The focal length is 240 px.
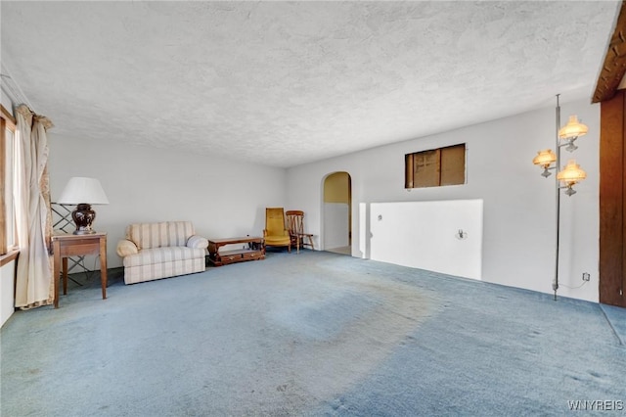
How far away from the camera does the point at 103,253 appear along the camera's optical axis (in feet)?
10.0

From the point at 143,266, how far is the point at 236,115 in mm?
2701

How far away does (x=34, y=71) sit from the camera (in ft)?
7.43

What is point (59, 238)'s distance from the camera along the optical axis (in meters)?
2.82

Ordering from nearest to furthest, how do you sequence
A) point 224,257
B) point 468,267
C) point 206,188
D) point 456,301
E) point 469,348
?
point 469,348
point 456,301
point 468,267
point 224,257
point 206,188

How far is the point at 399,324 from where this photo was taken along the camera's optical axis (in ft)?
7.64

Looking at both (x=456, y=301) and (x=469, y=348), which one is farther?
(x=456, y=301)

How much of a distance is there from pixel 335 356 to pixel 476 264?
314 centimetres

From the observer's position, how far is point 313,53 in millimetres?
2004

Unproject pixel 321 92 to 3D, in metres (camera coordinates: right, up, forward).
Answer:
(0.09, 1.30, 2.69)

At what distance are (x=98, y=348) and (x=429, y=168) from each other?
4.97 m

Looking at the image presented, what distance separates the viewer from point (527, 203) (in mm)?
3314

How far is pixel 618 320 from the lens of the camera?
2377mm

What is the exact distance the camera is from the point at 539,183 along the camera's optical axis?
10.6 ft

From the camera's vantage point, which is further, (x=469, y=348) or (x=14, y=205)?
(x=14, y=205)

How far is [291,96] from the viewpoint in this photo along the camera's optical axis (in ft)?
9.12

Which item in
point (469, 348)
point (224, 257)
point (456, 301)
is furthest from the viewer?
point (224, 257)

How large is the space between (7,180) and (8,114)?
0.70 meters

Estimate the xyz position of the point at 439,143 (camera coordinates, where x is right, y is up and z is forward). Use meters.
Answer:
(2.21, 1.14, 4.18)

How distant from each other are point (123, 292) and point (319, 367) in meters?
3.07

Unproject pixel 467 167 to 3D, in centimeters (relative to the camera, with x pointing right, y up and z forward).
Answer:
(251, 66, 391)

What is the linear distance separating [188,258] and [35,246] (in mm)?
1802

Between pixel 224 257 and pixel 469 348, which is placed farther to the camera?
pixel 224 257
